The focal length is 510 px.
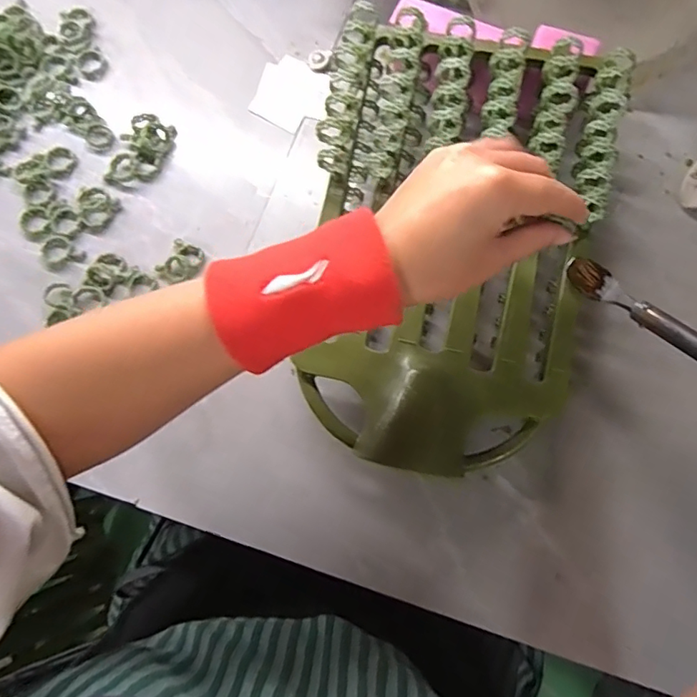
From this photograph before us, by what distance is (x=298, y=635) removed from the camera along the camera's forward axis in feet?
1.309

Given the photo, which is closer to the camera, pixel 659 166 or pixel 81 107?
pixel 659 166

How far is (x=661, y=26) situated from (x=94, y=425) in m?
0.514

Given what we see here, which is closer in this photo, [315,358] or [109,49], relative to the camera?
[315,358]

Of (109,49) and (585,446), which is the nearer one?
(585,446)

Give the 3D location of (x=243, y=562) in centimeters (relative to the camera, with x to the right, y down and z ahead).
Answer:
(-8.6, 18.4, 45.8)

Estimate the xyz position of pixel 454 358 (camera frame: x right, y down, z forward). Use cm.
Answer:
(7.6, 0.7, 34.9)

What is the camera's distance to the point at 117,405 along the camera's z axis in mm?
269

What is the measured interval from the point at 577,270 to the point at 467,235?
0.428ft

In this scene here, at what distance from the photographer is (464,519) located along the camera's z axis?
38.1 cm

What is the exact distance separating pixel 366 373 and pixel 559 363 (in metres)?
0.138

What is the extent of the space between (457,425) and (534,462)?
0.305 ft

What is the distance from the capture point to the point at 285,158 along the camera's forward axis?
18.49 inches

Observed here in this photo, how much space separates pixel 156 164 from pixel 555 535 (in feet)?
1.517

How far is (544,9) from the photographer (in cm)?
42.7

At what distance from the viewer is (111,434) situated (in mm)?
286

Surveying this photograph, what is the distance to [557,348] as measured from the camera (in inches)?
13.54

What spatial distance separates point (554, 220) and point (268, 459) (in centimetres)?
28.0

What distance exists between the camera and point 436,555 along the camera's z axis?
37.6 centimetres

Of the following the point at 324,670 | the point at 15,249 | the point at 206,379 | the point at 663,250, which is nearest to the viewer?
the point at 206,379

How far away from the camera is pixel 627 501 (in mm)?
363

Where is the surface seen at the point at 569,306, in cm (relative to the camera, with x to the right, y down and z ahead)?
(16.0, -3.0, 34.3)

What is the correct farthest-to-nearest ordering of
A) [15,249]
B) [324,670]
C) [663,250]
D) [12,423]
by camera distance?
[15,249] → [663,250] → [324,670] → [12,423]
